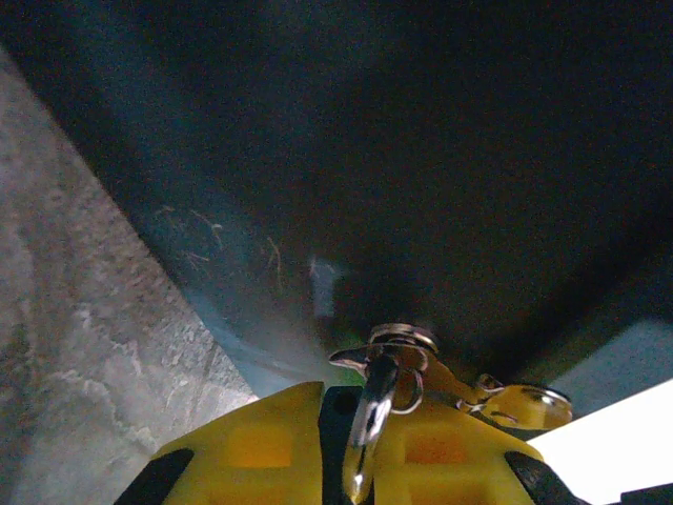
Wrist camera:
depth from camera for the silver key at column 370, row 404 It's roughly 6.0 centimetres from the lens.
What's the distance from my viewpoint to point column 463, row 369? Roughly 7.0 centimetres from the viewpoint.
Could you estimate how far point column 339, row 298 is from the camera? It's 6.2 centimetres away.
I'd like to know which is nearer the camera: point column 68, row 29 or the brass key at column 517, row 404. It's point column 68, row 29.
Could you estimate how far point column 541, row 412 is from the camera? It's about 6.9 centimetres away.
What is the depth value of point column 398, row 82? Around 3.3 centimetres.
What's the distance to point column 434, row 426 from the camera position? Somewhere near 7.0 centimetres.
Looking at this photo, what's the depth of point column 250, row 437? Somewhere near 7.0 centimetres.
